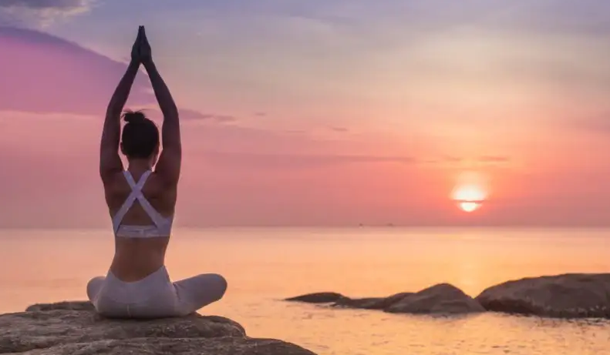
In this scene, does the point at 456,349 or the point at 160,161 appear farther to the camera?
the point at 456,349

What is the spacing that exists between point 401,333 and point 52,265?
50090mm

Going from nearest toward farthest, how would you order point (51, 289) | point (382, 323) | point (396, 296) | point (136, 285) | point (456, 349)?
point (136, 285), point (456, 349), point (382, 323), point (396, 296), point (51, 289)

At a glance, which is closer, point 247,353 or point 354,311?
point 247,353

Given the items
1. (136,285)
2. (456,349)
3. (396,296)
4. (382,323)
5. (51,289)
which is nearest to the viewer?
(136,285)

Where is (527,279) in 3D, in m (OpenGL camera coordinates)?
(9.79, -4.48, -34.05)

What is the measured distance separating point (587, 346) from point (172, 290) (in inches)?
746

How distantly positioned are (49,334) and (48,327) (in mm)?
354

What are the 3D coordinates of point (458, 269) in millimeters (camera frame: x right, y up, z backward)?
(13912, -8337, -70145)

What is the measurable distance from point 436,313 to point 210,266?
40.7m

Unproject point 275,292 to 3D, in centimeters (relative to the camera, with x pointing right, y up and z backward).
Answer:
(-167, -654, -4365)

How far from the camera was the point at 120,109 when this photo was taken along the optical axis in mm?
9094

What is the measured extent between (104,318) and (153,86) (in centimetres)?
282

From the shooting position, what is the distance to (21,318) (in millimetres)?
9332

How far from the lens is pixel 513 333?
26930 mm

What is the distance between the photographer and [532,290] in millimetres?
32312

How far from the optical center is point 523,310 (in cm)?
3193

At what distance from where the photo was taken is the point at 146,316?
28.7 ft

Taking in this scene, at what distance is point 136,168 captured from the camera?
8.75 meters

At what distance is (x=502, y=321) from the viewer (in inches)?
1174

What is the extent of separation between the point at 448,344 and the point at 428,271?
42.0m

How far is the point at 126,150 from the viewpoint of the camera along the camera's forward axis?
28.9ft

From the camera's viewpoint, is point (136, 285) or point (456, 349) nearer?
point (136, 285)
